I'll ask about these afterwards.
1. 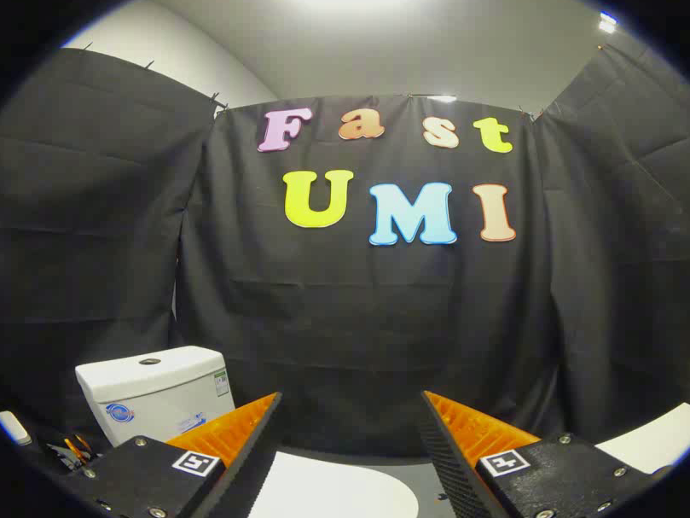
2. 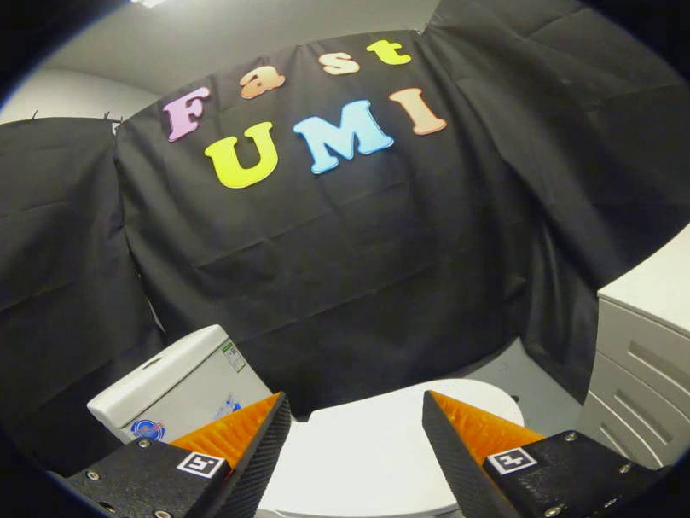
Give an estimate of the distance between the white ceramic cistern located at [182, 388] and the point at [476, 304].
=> I get 1.205 meters.
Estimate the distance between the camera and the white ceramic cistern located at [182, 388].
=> Its depth is about 0.359 meters.
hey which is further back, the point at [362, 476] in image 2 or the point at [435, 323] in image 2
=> The point at [435, 323] in image 2 sits farther back.
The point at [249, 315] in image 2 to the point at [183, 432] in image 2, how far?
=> Best guess: 0.824 meters.
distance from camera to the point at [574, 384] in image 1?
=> 0.624 meters from the camera.
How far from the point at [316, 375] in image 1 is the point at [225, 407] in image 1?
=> They're about 0.598 meters apart.
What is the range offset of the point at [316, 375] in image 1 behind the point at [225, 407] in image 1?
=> Something like 0.548 meters.
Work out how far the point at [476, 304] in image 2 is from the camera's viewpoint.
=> I'd say 1.163 meters.
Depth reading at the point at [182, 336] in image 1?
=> Depth: 1.117 meters.
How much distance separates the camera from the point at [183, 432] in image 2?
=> About 0.292 meters.
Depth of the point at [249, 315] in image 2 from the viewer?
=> 1.103 meters.
